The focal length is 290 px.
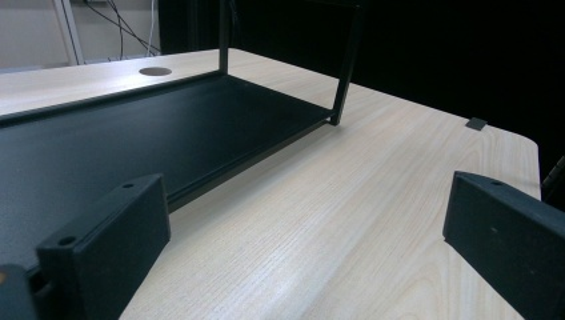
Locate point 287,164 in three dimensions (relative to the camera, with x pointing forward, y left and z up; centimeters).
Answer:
(21.8, -0.3, -0.3)

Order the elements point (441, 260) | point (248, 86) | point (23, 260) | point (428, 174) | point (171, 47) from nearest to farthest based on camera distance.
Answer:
point (23, 260), point (441, 260), point (428, 174), point (248, 86), point (171, 47)

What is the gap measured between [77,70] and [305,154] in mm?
316

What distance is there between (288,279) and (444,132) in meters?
0.258

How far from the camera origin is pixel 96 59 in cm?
146.1

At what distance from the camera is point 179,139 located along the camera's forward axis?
21.9 cm

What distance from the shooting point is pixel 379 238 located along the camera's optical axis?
0.162 m

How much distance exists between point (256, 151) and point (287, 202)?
0.048m

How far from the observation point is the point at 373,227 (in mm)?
169

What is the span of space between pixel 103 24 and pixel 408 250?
1.721 metres

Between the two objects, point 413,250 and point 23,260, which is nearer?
point 23,260

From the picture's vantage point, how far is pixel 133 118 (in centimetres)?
24.1

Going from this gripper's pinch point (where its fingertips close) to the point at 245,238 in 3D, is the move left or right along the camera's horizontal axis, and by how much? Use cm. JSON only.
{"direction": "left", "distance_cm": 2.9}

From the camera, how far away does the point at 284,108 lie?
29.3 centimetres

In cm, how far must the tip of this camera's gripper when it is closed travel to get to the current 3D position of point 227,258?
5.9

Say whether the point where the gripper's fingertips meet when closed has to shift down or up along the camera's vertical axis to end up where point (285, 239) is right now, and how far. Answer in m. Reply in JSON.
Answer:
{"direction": "down", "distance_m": 0.034}

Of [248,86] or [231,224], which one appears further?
[248,86]

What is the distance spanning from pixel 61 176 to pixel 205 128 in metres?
0.103

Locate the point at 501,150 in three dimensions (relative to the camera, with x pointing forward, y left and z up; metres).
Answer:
(0.286, -0.218, 0.011)

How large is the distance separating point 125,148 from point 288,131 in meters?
0.122

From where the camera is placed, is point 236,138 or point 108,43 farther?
point 108,43

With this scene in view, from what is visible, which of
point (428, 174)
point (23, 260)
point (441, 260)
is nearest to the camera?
point (23, 260)

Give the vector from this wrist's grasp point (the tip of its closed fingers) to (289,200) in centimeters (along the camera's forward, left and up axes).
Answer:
(6.7, 0.5, -1.8)

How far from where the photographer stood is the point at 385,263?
146mm

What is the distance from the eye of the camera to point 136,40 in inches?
60.73

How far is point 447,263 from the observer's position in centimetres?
15.1

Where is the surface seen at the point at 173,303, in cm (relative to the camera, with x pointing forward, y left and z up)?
(11.6, 4.4, -5.8)
